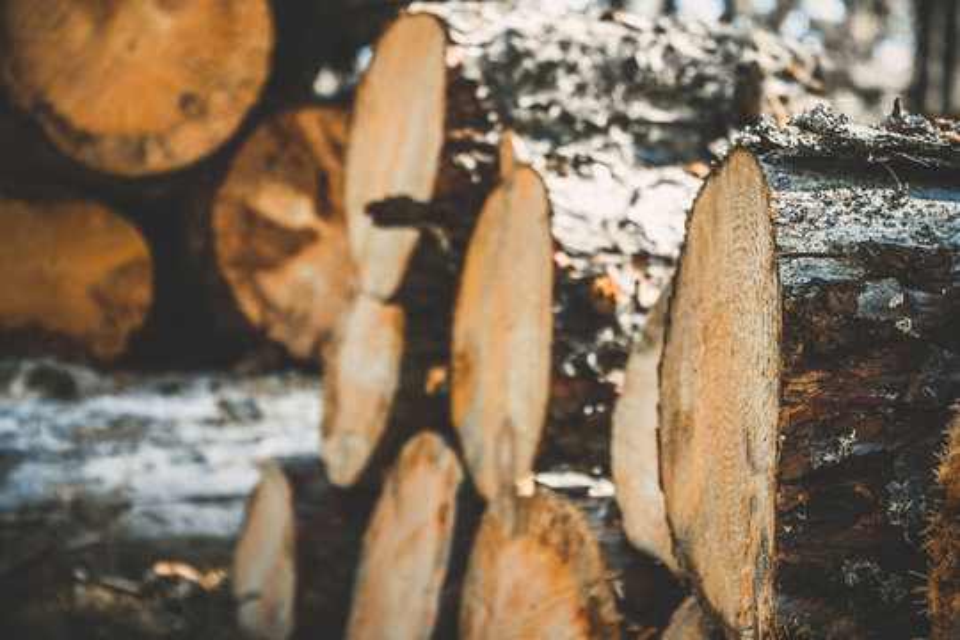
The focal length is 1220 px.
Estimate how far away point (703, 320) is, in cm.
77.2
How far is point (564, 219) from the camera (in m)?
0.98
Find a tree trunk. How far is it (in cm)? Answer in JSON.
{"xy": [642, 443], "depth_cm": 86.9}
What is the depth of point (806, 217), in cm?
70.3
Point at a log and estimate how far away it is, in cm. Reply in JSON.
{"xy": [504, 331], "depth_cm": 101.8}
